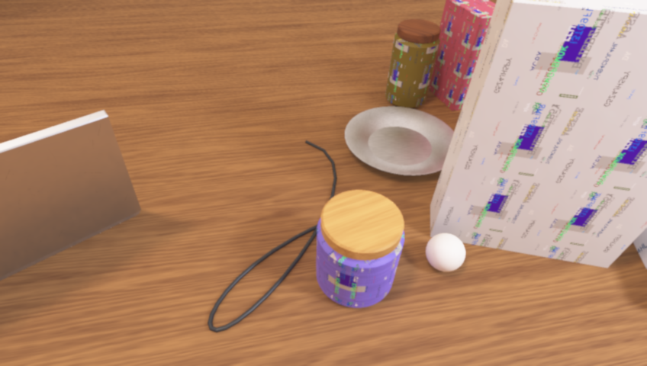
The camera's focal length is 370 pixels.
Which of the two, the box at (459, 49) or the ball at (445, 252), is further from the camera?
box

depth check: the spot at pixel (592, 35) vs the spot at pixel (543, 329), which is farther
spot at pixel (543, 329)

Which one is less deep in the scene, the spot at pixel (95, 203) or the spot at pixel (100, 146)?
spot at pixel (100, 146)

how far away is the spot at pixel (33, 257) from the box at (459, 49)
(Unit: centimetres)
66.5

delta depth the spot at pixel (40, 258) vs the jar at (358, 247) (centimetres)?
9.0

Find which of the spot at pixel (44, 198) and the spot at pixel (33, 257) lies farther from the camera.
spot at pixel (33, 257)

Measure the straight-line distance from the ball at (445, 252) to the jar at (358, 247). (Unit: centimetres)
12.6

